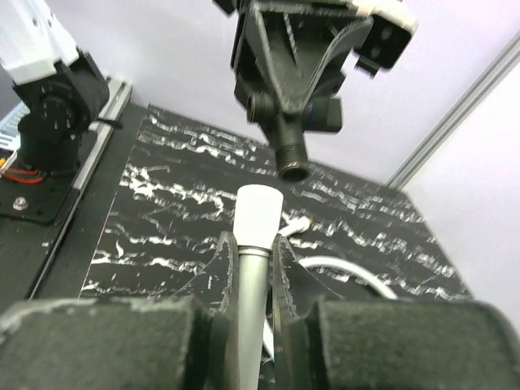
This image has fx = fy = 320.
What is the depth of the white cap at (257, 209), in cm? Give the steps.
Physical size ≈ 2.7 cm
Endpoints: (253, 246), (261, 185)
Size in pixels = √((261 − 253)² + (246 − 185)²) = 62 px
Depth = focal length × physical size ÷ size in pixels = 320 × 2.7 ÷ 62 = 13.9 cm
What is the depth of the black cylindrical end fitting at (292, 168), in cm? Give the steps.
Physical size ≈ 2.2 cm
Endpoints: (289, 145), (294, 182)
Size in pixels = √((294 − 289)² + (182 − 145)²) = 37 px
Depth = focal length × physical size ÷ size in pixels = 320 × 2.2 ÷ 37 = 19.0 cm
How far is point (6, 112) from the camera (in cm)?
48.4
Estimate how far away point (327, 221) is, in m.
0.616
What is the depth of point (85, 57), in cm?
35.3
